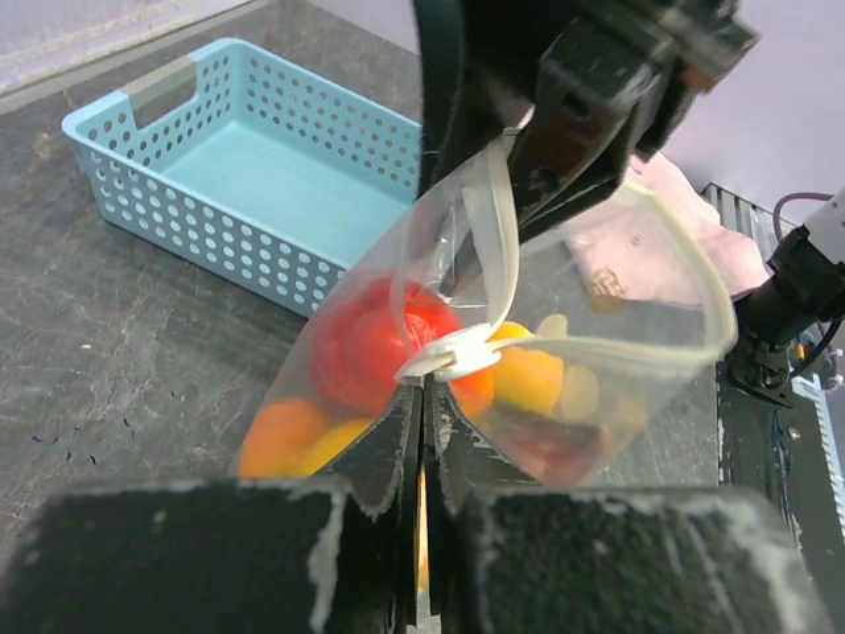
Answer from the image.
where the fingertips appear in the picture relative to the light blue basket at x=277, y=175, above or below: Below.
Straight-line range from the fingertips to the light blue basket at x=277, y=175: 0.41 m.
